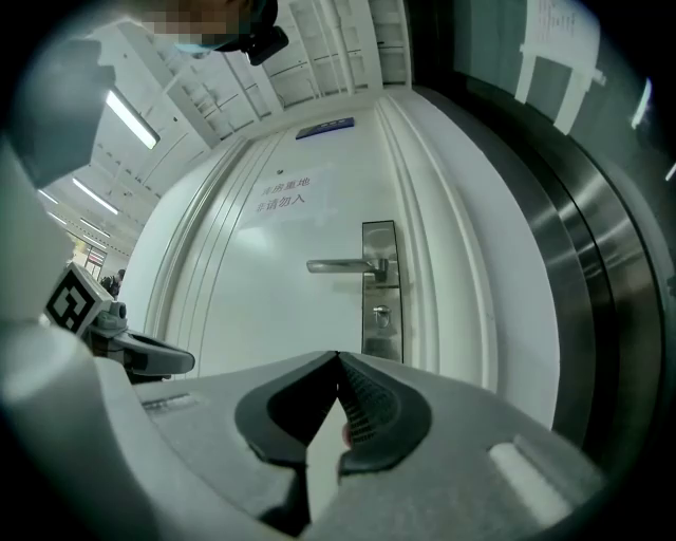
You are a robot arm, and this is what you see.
1. How much distance separates the camera from the spot at pixel (236,313)? Use meters. Leave out the unit.
0.350
2. How far off is the keyhole @ (380,313) from the spot at pixel (275,200)? Use meters. Leave out the unit.
0.459
3. How far is the spot at pixel (447,165) from me, looking through this camera? Use meters. Leave out the unit.
0.325
4. Give the 3D distance separating the spot at pixel (208,162) and the spot at pixel (476,330). Use meters. Leave out the unit.
1.771
